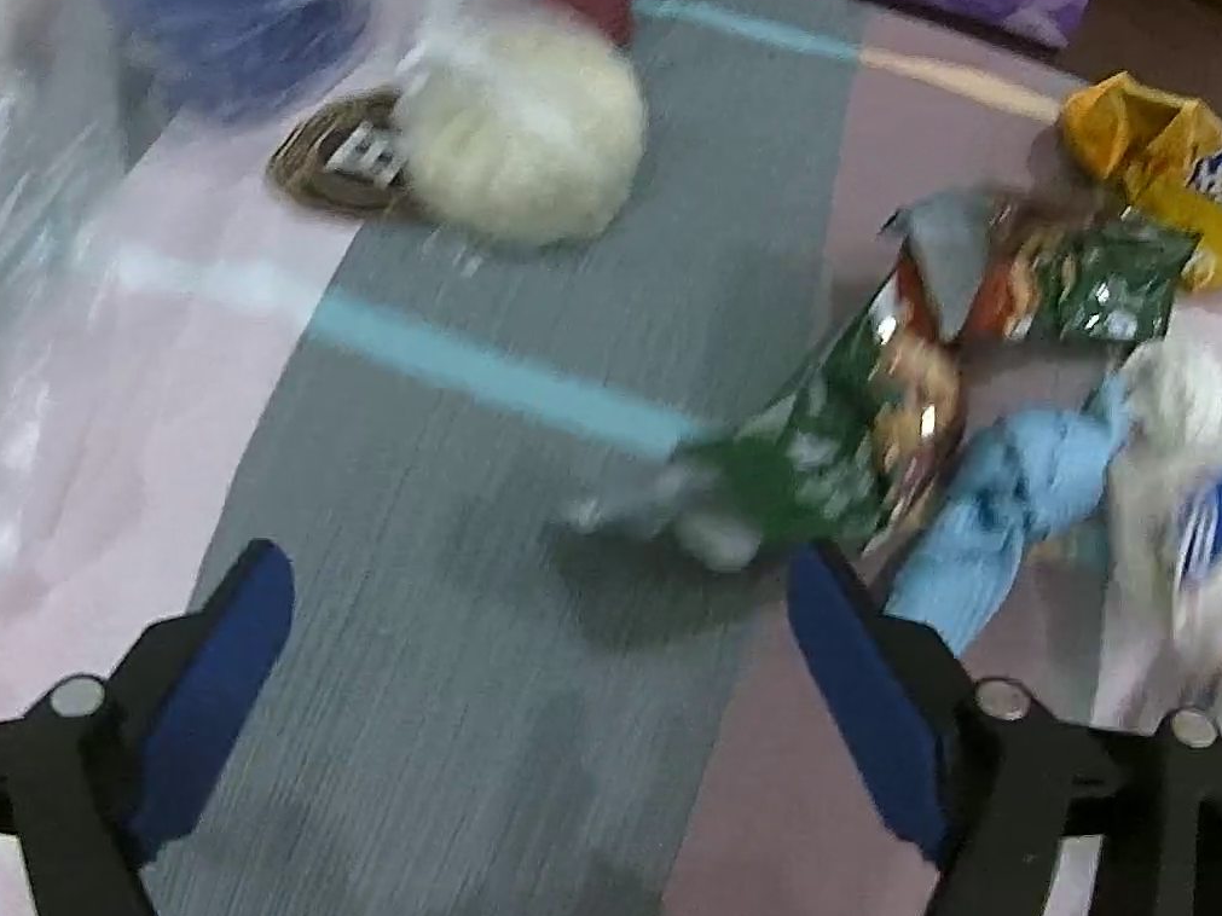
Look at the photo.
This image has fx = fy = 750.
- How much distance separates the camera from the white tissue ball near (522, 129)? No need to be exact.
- roughly 22 cm
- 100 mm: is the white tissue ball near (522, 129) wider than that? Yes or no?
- no
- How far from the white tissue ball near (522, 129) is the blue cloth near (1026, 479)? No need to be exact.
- roughly 18 cm
